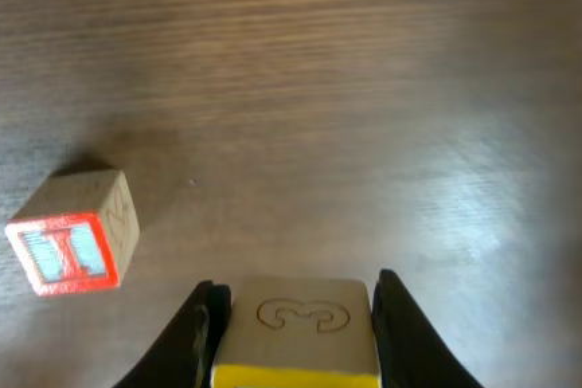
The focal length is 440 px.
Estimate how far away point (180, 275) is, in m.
0.190
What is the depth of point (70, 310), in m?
0.194
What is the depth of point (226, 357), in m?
0.077
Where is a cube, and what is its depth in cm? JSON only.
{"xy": [73, 231], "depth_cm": 14.1}
